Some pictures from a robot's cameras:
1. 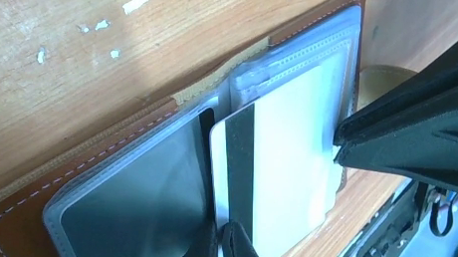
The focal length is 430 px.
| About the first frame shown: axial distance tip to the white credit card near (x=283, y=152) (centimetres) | 2.6 |
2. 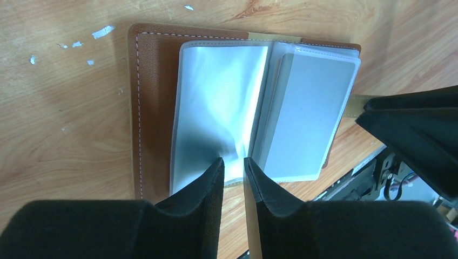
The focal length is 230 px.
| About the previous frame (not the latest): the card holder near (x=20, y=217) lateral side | left |
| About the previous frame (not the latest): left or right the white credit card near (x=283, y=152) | right |
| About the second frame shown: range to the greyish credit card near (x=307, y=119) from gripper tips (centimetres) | 5.7 |
